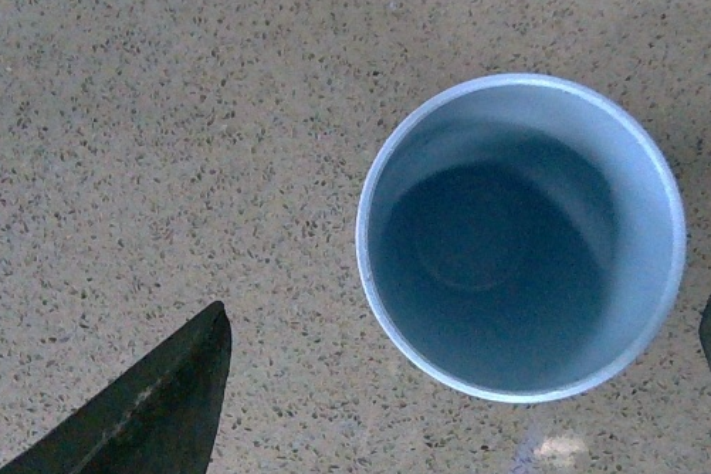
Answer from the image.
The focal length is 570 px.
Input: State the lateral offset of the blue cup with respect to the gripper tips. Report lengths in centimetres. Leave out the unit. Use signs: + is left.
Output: -4.0
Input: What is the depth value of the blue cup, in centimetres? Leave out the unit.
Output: 23.9
